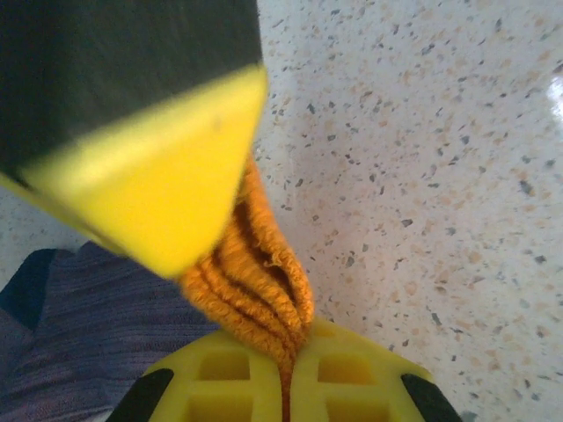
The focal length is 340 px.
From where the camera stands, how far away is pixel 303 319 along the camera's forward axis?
74 millimetres

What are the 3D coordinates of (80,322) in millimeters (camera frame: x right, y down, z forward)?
(-97, 54, 164)

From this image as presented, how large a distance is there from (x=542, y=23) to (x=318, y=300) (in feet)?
0.412

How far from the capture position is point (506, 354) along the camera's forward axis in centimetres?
10.1

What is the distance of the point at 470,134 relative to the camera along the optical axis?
0.392ft

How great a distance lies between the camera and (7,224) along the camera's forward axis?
232 mm

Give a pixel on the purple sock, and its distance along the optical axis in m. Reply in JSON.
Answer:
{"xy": [89, 334], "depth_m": 0.160}

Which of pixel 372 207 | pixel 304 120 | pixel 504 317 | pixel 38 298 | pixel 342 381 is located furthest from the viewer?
pixel 38 298

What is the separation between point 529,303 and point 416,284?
0.032 m

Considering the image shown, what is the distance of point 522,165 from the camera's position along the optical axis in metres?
0.110

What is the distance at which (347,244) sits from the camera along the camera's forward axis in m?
0.129

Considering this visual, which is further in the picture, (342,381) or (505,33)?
(505,33)

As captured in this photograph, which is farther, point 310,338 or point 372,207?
point 372,207

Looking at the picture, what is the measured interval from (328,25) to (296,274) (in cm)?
13.0

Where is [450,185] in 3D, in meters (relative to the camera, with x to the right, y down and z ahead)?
(0.059, -0.009, 0.118)

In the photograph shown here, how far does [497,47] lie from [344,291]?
0.104 m

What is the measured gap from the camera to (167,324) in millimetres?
147

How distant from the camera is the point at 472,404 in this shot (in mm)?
101
